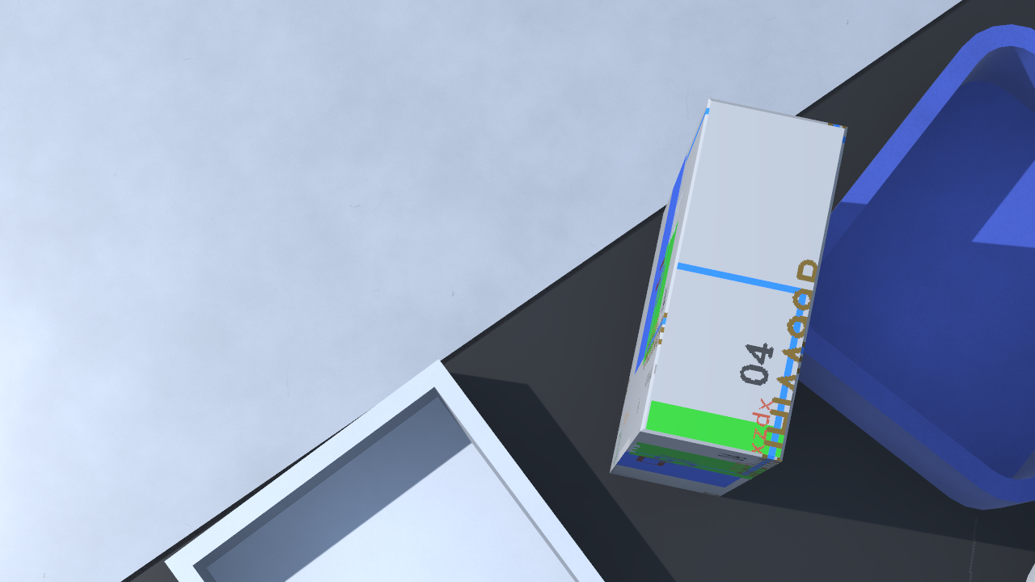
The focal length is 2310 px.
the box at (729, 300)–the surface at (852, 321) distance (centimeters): 18.2
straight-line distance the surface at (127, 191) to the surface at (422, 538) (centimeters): 71.6
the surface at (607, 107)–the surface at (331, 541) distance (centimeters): 71.6
